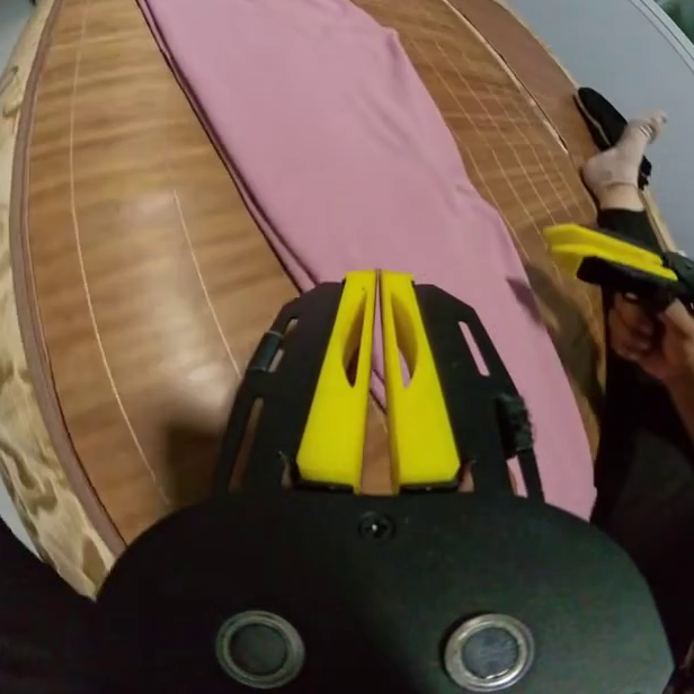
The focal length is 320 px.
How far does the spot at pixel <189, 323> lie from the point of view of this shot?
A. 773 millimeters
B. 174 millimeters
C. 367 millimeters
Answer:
B. 174 millimeters
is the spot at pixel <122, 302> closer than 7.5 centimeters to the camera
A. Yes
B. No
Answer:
B. No
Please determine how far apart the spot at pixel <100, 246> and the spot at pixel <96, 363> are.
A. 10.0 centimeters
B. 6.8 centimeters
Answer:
B. 6.8 centimeters
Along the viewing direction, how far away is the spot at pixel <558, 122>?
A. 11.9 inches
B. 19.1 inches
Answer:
B. 19.1 inches
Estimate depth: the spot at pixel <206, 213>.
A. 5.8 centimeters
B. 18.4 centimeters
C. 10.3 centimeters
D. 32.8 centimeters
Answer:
B. 18.4 centimeters
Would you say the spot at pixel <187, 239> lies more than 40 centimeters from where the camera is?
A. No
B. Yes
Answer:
A. No
